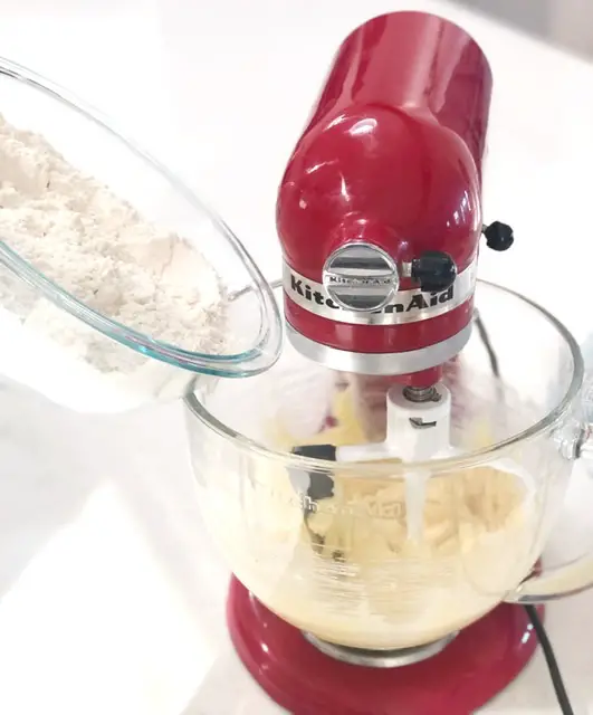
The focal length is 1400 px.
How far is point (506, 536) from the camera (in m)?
0.906
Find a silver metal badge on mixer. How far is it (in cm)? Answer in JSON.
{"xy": [373, 296], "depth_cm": 74.9}
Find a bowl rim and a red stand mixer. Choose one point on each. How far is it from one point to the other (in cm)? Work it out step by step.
Bowl rim: pixel (411, 466), depth ~ 82.5 cm
Red stand mixer: pixel (390, 320), depth ~ 76.5 cm
Gap across the image ~ 8.6 cm
Depth gap = 82.5 - 76.5 = 6.0 cm
Total distance = sqrt(gap across the image**2 + depth gap**2) = sqrt(8.6**2 + 6.0**2) = 10.5 cm
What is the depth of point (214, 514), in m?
0.935
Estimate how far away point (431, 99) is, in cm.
82.3
